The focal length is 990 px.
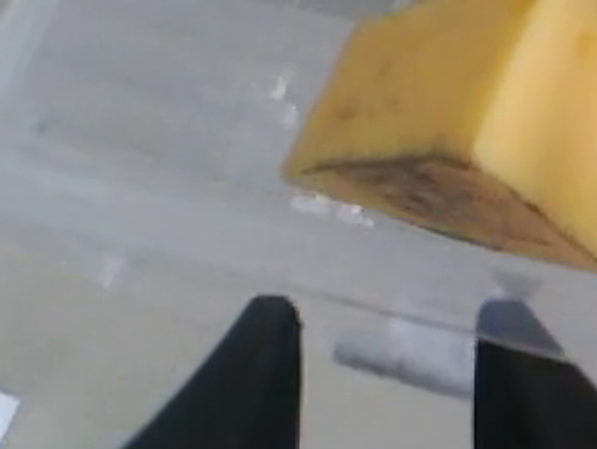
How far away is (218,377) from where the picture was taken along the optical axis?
0.098 metres

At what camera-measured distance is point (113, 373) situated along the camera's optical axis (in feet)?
1.234

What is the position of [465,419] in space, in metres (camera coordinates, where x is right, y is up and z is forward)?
(0.053, -0.061, 0.317)

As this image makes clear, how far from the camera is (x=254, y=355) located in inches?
3.97

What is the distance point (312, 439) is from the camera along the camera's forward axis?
1.100ft

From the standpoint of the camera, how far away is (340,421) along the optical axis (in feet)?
1.095

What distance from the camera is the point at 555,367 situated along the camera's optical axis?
9.8 centimetres

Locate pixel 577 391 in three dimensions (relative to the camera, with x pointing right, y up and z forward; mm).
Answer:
(26, -16, 94)

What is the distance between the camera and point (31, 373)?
0.390 metres

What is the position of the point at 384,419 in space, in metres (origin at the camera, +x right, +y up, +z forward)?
(0.028, -0.062, 0.328)

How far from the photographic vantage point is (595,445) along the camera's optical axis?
8.5 centimetres

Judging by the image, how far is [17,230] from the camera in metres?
0.419
